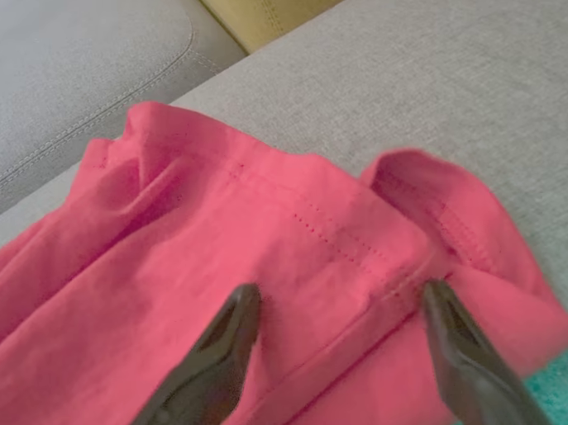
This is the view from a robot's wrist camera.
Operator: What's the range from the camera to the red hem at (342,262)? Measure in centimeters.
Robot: 10.5 cm
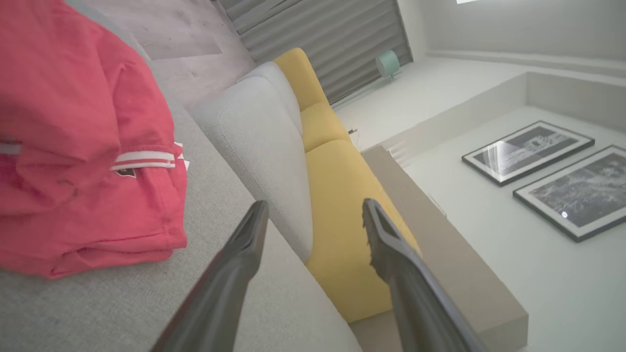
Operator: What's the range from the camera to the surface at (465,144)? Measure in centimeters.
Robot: 190.4 cm
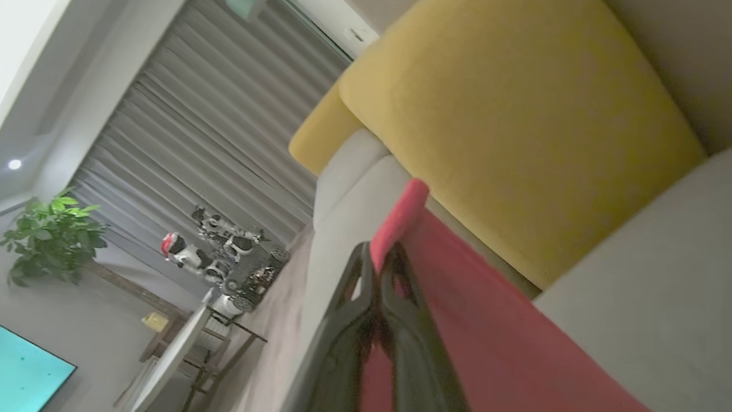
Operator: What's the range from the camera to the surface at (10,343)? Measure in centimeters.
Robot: 231.4 cm
